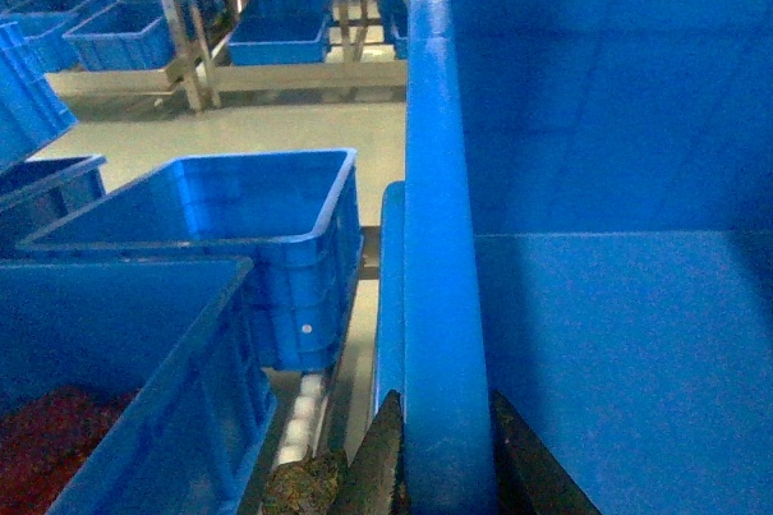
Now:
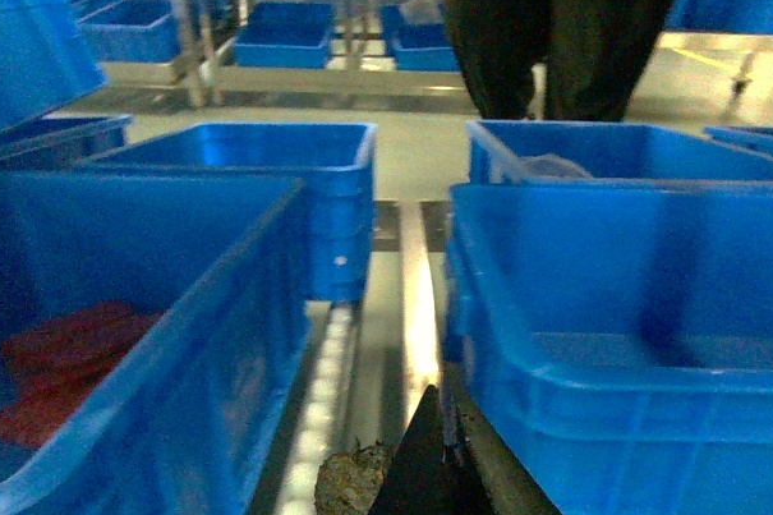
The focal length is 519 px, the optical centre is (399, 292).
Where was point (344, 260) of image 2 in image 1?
[310, 328]
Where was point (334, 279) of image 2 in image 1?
[300, 348]
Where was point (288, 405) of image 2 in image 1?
[246, 507]
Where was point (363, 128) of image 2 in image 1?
[344, 155]
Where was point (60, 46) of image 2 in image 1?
[19, 95]
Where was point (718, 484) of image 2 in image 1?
out of view
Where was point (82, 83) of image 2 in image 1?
[49, 129]
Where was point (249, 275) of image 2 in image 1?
[166, 419]
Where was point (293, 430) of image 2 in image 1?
out of view
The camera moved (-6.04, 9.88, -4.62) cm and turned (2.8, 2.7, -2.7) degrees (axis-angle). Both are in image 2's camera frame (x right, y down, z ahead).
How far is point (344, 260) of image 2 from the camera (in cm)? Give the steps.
Same point in image 1: (310, 328)
Lens distortion: small
Without the rotation = (310, 328) rotated by (-2.8, -2.7, 2.7) degrees = (282, 349)
Disparity in y = 349 − 260 = 89 px
Pixels from centre = 349 − 292 = 57 px
Depth = (focal length × move down − pixels from centre × move ahead) / disparity = (519 × 9.88 − 57 × (-4.62)) / 89 = (5127.72 − (-263.34)) / 89 = 5391.06 / 89 = 60.6 cm
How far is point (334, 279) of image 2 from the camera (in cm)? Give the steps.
Same point in image 1: (300, 348)
Lens distortion: small
Without the rotation = (300, 348) rotated by (-2.8, -2.7, 2.7) degrees = (271, 369)
Disparity in y = 369 − 279 = 90 px
Pixels from centre = 369 − 292 = 77 px
Depth = (focal length × move down − pixels from centre × move ahead) / disparity = (519 × 9.88 − 77 × (-4.62)) / 90 = (5127.72 − (-355.74)) / 90 = 5483.46 / 90 = 60.9 cm
